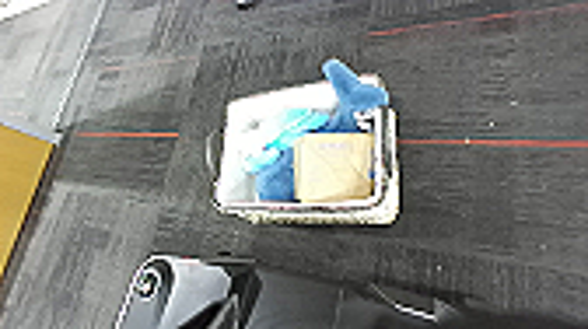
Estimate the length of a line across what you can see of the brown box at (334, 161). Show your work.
Actual size ≈ 13.5 cm
Opposite edges: (334, 134), (334, 201)
Size in the image = 201 - 134 = 67 px
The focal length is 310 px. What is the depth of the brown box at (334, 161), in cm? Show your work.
Depth = focal length * actual size / size in the image = 310 * 13.5 / 67 = 62.5 cm
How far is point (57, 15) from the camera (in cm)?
187.3
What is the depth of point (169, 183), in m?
1.035
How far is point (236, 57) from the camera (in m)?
1.087
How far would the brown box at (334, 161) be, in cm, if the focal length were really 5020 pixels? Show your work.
Depth = focal length * actual size / size in the image = 5020 * 13.5 / 67 = 1011.5 cm
